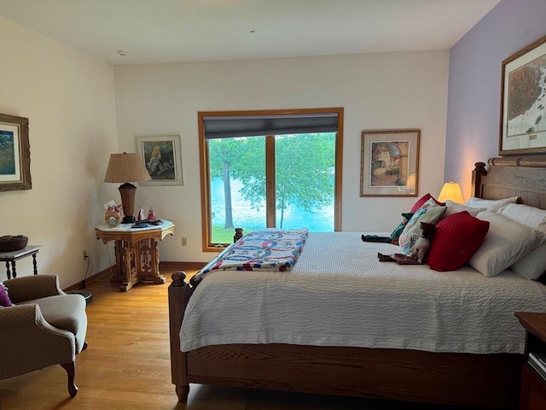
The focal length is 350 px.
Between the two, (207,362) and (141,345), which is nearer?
(207,362)

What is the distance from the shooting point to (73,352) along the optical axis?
2.09 m

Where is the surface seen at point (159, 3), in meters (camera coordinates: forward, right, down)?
(2.71, -0.88, -1.57)

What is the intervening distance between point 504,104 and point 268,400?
2687 mm

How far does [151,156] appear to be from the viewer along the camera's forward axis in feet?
14.7

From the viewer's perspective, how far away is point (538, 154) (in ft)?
7.45

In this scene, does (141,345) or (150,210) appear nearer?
(141,345)

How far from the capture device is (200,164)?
4.40 meters

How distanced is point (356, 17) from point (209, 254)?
3133 millimetres

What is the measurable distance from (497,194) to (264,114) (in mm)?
2597

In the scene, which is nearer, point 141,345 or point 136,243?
point 141,345

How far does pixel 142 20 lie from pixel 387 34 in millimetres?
2294

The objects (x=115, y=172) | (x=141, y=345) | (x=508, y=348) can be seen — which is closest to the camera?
(x=508, y=348)

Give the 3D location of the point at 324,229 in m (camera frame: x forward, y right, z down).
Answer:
(4.41, 0.66, 0.31)

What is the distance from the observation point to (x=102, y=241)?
3990 millimetres

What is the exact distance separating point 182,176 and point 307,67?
205 cm

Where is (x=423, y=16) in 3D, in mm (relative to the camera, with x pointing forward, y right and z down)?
(2990, 1297, -1621)

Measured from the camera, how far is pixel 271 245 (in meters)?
2.53

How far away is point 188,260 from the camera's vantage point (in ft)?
15.0

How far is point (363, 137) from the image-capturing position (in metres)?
4.10

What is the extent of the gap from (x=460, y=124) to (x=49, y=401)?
4092 millimetres

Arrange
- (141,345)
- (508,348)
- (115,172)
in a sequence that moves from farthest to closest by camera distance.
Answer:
1. (115,172)
2. (141,345)
3. (508,348)

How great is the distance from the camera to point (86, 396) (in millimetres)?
2062
